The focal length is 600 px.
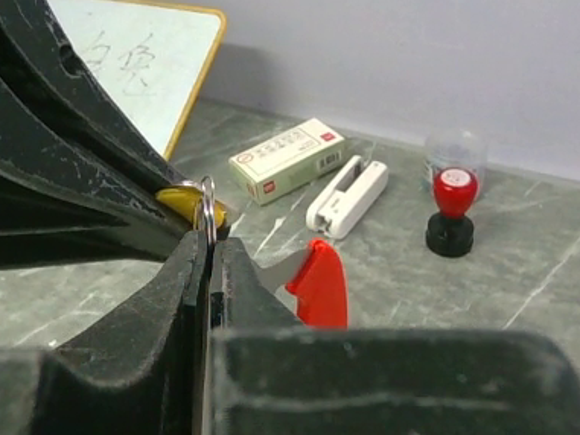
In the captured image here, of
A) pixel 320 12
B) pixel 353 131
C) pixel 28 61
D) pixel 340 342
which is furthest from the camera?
pixel 353 131

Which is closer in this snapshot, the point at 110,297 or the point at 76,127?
the point at 76,127

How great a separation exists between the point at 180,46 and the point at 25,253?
521 millimetres

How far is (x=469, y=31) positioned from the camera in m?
0.591

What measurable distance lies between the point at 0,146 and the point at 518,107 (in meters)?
0.578

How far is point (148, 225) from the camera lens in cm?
17.7

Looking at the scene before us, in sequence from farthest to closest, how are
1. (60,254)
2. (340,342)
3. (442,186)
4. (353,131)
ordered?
(353,131) > (442,186) > (60,254) > (340,342)

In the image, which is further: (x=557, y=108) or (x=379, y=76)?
(x=379, y=76)

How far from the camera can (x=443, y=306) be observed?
1.657 feet

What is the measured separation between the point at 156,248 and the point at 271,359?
16.2cm

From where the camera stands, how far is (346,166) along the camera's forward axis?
607 mm

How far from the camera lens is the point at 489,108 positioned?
0.633m

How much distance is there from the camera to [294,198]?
622 mm

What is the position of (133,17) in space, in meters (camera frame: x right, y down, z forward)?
(-0.190, -0.243, 0.699)

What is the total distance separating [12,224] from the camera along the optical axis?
0.557ft

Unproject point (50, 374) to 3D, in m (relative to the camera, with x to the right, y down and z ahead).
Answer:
(-0.014, 0.009, 0.035)

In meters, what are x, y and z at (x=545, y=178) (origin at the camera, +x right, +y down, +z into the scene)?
(0.258, -0.040, 0.626)

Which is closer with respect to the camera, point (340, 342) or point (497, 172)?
point (340, 342)

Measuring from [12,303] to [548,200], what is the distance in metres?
0.515

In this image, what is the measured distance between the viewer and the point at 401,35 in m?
0.628

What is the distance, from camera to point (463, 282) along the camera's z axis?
524 mm

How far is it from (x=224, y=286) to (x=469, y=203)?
1.432 feet

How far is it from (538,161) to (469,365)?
0.657 m
